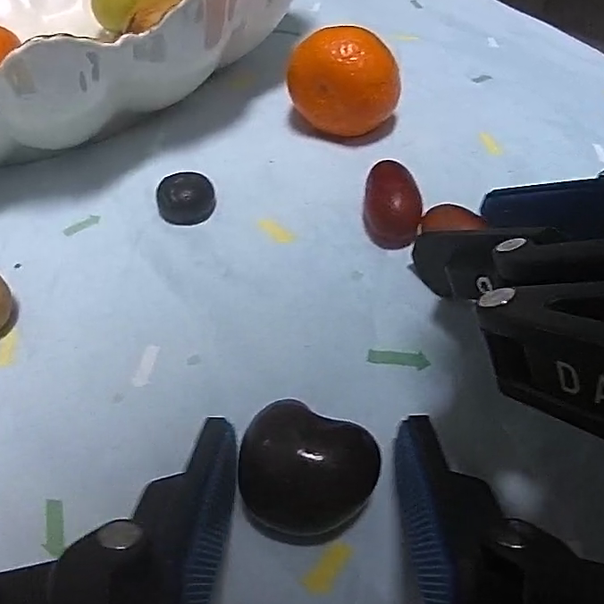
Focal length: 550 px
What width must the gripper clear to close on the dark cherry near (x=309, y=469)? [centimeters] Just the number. 2.8
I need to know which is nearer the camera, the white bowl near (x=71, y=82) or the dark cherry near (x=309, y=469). dark cherry
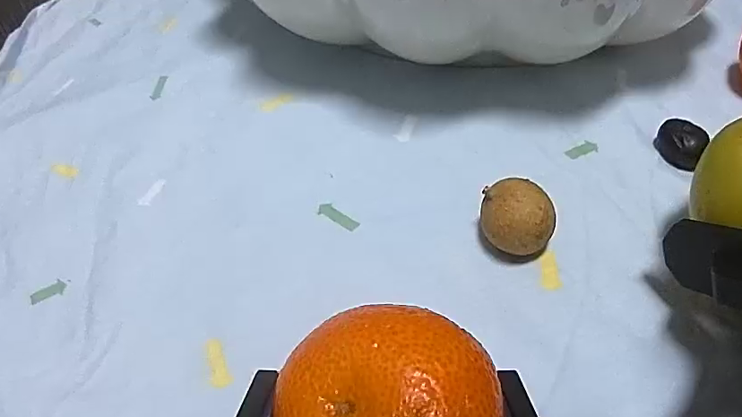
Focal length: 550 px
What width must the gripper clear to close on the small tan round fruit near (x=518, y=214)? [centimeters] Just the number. 2.1
